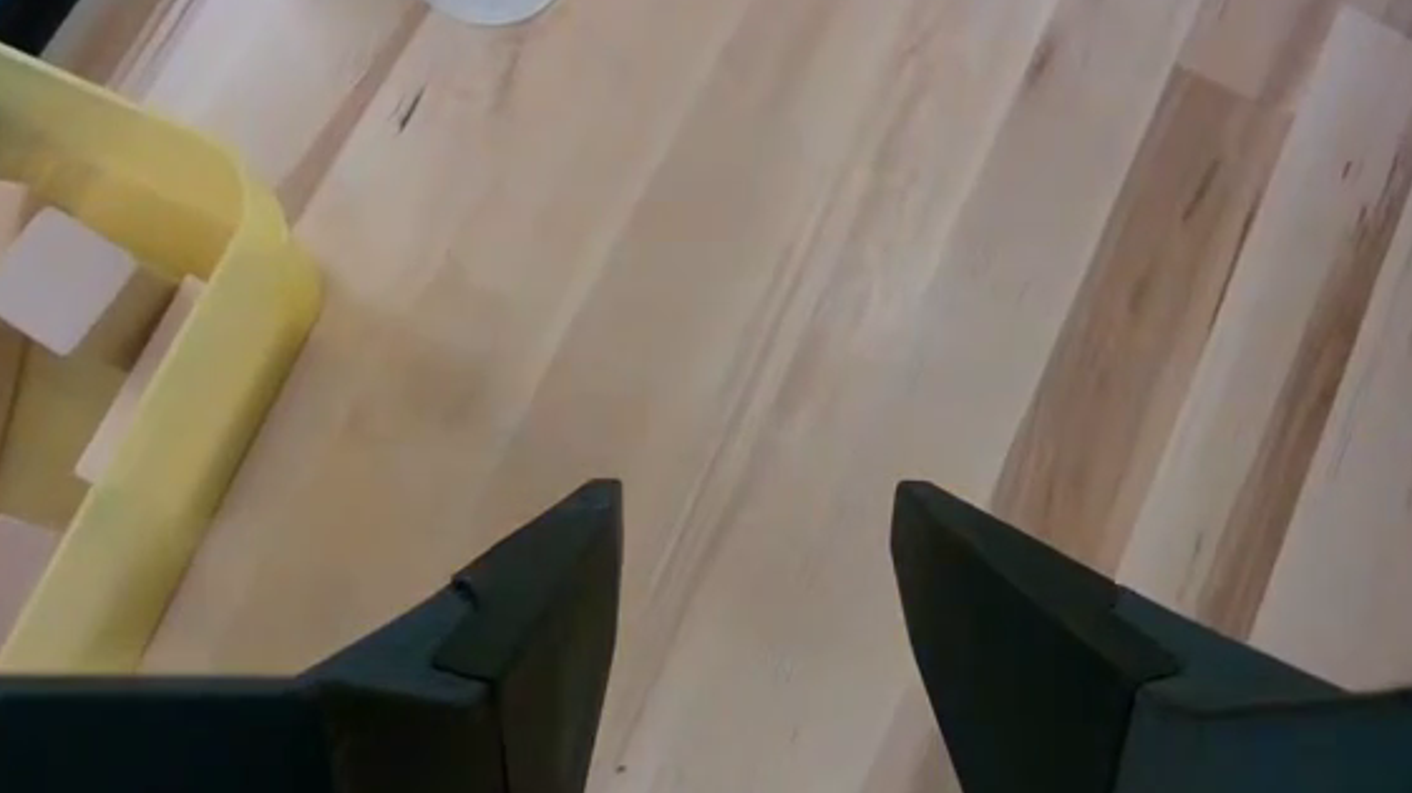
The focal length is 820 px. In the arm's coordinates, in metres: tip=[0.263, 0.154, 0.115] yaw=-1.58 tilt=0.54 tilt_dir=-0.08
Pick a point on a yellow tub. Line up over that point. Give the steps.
Yellow tub: at (167, 399)
Where the gripper would land: (714, 530)
Offset right in the image ≈ -0.123 m
Offset up in the image ≈ 0.027 m
Image right, in the arm's axes = (cos(yaw), sin(yaw)) = (cos(-1.58), sin(-1.58)) = (-0.009, -1.000)
Image up, in the arm's axes = (-sin(yaw), cos(yaw)) = (1.000, -0.009)
Move = offset right * image right + offset up * image up = -0.123 * (-0.009, -1.000) + 0.027 * (1.000, -0.009) = (0.028, 0.123) m
Target = tip + move = (0.263, 0.154) + (0.028, 0.123) = (0.291, 0.277) m
Distance to move = sqrt(0.028^2 + 0.123^2) = 0.126 m
Lined up before the move (within 0.02 m)? 0.126 >= 0.02, so no
